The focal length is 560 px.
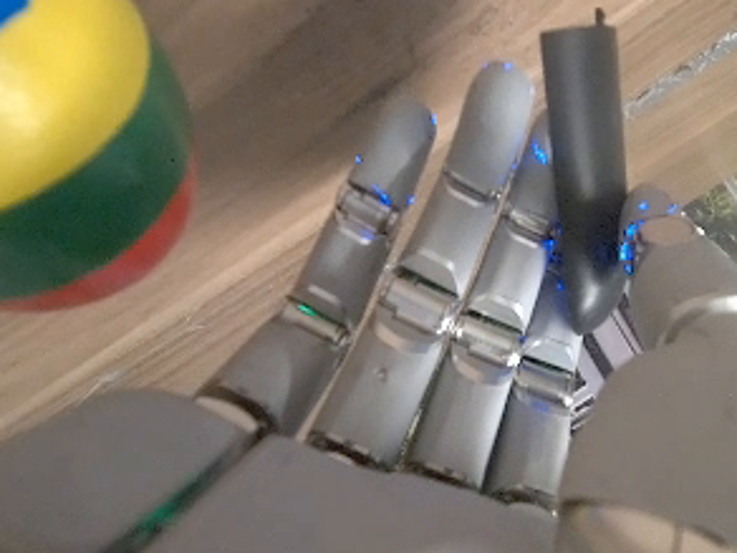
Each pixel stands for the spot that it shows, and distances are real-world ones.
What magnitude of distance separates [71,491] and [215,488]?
13 mm

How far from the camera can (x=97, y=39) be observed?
9.7 cm

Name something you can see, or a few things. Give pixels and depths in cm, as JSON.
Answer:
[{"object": "battery cover", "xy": [586, 130], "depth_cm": 11.6}]

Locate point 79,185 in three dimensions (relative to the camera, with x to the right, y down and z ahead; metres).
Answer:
(-0.039, -0.011, 0.099)

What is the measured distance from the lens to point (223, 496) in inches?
2.73

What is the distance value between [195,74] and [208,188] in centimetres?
4.5

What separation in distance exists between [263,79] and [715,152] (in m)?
0.362

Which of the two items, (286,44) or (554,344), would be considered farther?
(286,44)

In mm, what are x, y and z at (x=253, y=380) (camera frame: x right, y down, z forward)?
(-18, 16, 102)

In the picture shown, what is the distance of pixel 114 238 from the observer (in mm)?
108

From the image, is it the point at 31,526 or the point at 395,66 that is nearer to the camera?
the point at 31,526

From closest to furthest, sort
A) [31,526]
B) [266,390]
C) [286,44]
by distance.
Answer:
[31,526]
[266,390]
[286,44]

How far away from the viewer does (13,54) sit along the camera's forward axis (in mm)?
89

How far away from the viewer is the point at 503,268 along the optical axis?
0.401 feet

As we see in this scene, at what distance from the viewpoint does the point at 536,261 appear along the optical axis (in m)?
0.123

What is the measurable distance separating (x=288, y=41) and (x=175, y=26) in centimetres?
2.7

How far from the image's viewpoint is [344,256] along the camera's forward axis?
12.3cm

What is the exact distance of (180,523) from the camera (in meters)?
0.066
